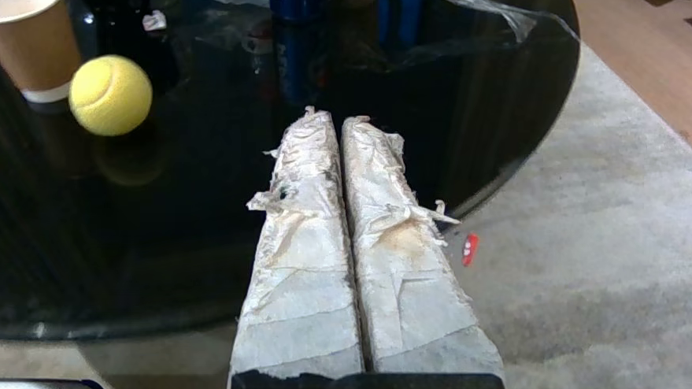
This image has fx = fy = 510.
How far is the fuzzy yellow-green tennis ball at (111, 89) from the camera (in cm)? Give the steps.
True span ≈ 6.7 cm
Edges: (104, 135), (117, 55)
Apparent span = √((117 - 104)² + (135 - 55)²) = 81 px
Distance = focal length · true span / apparent span = 510 · 6.7 / 81 = 42.2 cm
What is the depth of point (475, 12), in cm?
56.0
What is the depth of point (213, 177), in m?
0.406
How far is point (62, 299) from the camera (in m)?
0.334
